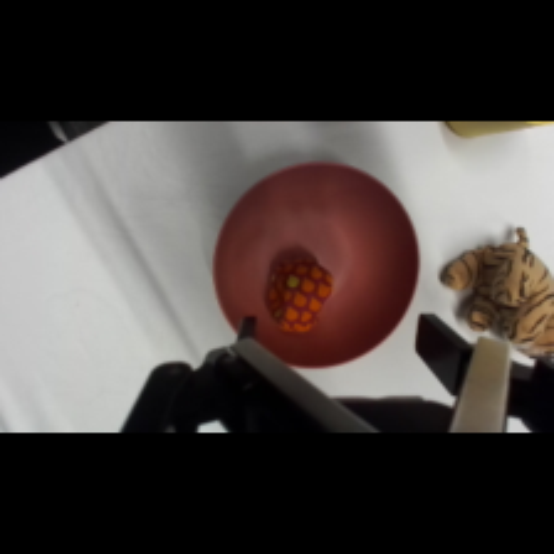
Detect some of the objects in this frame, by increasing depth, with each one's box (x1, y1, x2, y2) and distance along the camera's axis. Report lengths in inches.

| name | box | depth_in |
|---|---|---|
| tiger plush toy | [443, 228, 554, 359] | 9.5 |
| orange pinecone-shaped toy | [267, 260, 334, 334] | 10.2 |
| red bowl | [215, 163, 418, 369] | 11.3 |

